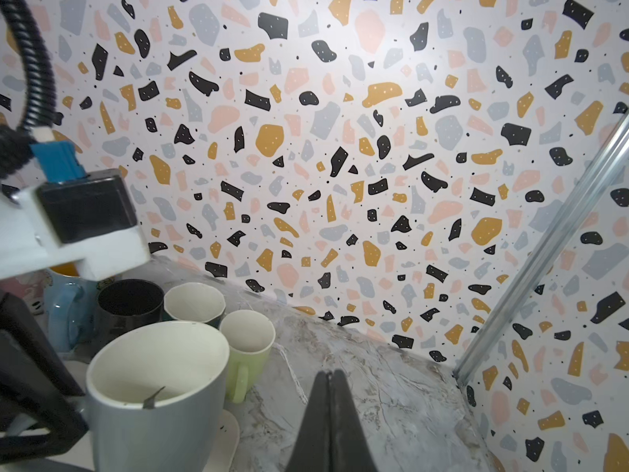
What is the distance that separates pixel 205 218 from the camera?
0.63m

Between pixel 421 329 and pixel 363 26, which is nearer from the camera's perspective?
pixel 363 26

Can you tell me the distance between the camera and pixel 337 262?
2.066 ft

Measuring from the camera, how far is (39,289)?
16.12 inches

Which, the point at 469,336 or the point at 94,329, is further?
the point at 469,336

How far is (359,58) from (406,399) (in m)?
0.63

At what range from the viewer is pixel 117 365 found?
19.5 centimetres

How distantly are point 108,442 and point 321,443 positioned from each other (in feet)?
0.53

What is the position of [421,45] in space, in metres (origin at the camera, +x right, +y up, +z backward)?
(0.197, 0.328, -0.473)

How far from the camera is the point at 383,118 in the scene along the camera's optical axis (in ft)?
1.70

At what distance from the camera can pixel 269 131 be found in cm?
55.3

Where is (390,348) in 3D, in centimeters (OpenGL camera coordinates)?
(18.7, -25.8, -64.1)

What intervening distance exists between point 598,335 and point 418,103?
49.3 cm

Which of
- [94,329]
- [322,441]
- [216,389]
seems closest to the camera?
[322,441]

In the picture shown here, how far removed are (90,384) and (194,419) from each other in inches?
2.38

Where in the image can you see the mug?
(158, 392)

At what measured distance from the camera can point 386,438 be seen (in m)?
0.44

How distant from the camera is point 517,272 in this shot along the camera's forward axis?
58.1 cm
